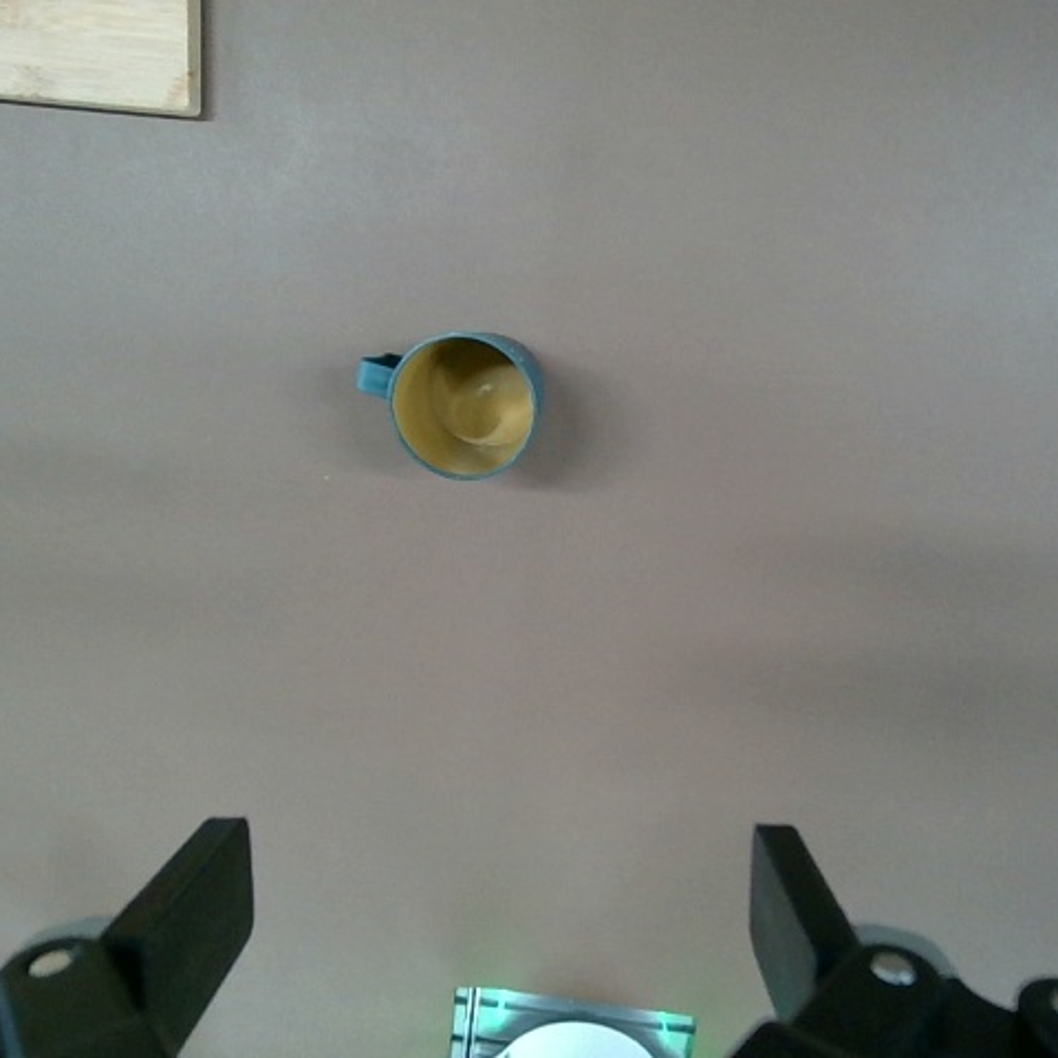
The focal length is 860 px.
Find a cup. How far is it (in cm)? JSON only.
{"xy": [463, 395], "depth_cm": 55.8}
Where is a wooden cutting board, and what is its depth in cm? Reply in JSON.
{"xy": [67, 54], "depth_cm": 51.0}
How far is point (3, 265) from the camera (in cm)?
55.7
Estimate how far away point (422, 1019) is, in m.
0.697
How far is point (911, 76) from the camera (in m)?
0.496
